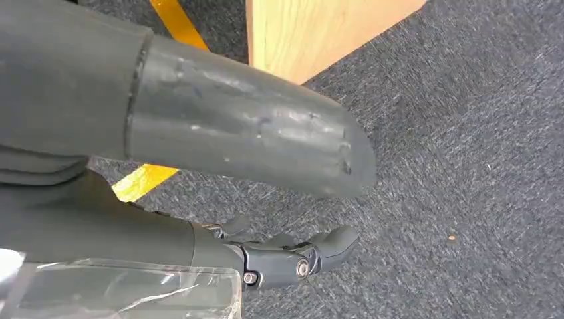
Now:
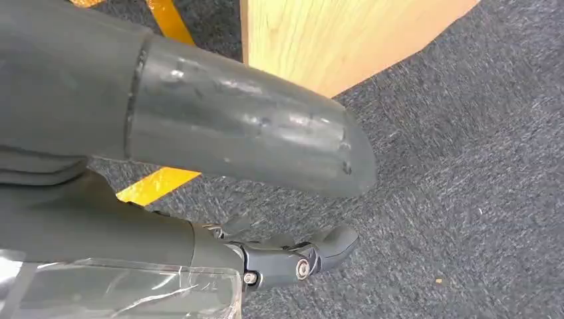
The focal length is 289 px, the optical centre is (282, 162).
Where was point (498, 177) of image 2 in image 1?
[505, 132]
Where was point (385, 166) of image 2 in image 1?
[391, 129]
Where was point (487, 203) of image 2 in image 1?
[495, 158]
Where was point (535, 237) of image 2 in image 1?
[545, 188]
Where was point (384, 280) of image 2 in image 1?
[398, 241]
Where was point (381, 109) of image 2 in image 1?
[383, 73]
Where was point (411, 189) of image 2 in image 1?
[418, 150]
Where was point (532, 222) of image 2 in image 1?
[541, 174]
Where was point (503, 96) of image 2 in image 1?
[506, 50]
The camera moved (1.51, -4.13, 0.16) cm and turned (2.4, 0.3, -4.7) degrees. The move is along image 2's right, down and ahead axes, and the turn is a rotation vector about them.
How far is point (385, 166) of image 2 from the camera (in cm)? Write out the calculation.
Same point in image 1: (391, 129)
Lens distortion: small
Corrected for the turn = (391, 129) rotated by (-2.4, -0.3, 4.7) degrees = (391, 150)
Disparity in y = 150 - 166 = -16 px
Pixels from centre = 150 - 162 = -12 px
Depth = (focal length * move down - pixels from centre * move ahead) / disparity = (289 * (-4.13) - (-12) * 0.16) / (-16) = (-1193.57 - (-1.92)) / (-16) = -1191.65 / (-16) = 74.5 cm
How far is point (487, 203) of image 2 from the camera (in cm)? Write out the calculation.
Same point in image 1: (495, 158)
Lens distortion: small
Corrected for the turn = (495, 158) rotated by (-2.4, -0.3, 4.7) degrees = (492, 187)
Disparity in y = 187 - 203 = -16 px
Pixels from centre = 187 - 162 = 25 px
Depth = (focal length * move down - pixels from centre * move ahead) / disparity = (289 * (-4.13) - 25 * 0.16) / (-16) = (-1193.57 - 4) / (-16) = -1197.57 / (-16) = 74.8 cm
